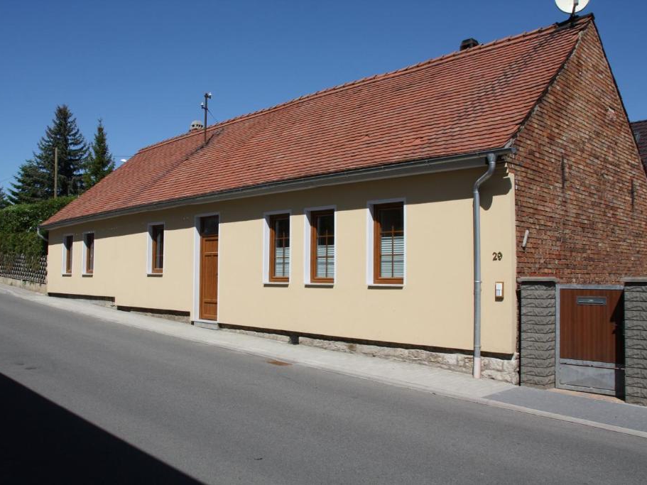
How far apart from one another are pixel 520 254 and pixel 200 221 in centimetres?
898

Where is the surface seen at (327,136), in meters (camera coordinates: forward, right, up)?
(14.25, 0.10, 2.46)

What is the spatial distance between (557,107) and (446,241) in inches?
134

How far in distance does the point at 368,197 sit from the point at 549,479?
23.6 ft

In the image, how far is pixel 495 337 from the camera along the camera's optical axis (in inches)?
385

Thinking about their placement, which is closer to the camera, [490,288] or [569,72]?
[490,288]

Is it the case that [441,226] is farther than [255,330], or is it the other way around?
[255,330]

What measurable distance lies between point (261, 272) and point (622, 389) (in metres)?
7.85

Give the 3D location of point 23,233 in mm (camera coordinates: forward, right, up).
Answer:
(27896, -13829, 425)

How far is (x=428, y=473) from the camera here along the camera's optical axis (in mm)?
5263

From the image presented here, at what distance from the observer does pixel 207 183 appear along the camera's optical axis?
15922mm

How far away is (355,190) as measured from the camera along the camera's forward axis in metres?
12.0

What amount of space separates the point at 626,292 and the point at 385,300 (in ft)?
13.7

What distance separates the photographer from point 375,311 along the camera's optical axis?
37.9 feet

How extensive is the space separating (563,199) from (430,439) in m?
6.52

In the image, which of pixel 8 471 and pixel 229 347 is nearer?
pixel 8 471

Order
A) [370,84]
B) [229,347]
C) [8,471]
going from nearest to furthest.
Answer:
[8,471]
[229,347]
[370,84]

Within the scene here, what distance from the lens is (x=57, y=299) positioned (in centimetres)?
2271

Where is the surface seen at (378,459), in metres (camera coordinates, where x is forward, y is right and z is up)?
(5.61, 0.51, -1.99)

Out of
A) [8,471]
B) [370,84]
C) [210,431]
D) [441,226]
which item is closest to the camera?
[8,471]

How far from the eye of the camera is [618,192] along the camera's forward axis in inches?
529

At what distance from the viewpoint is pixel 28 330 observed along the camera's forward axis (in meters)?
13.6

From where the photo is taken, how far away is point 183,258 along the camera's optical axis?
16438 mm
